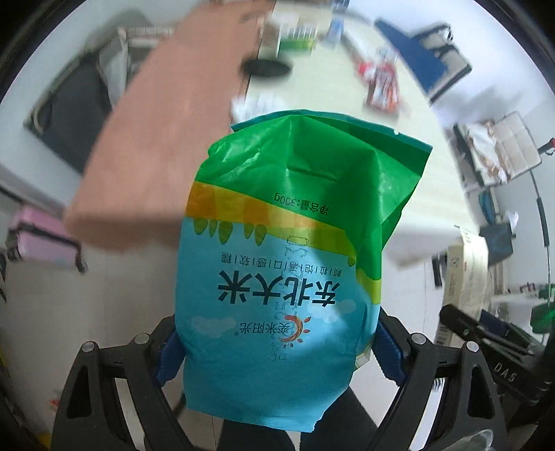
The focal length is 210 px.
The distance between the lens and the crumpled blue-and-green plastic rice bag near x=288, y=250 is 8.3 cm.
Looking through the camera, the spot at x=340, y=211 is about 8.4 cm away.
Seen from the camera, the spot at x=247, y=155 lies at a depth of 7.6 cm.
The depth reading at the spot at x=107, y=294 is 81.4 cm.
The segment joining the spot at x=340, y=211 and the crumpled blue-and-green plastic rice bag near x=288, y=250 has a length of 2.7 cm.
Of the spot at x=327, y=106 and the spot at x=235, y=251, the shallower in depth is the spot at x=235, y=251.
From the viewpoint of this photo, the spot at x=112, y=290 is 82.4 cm away.
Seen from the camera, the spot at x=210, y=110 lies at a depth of 28.7 cm.
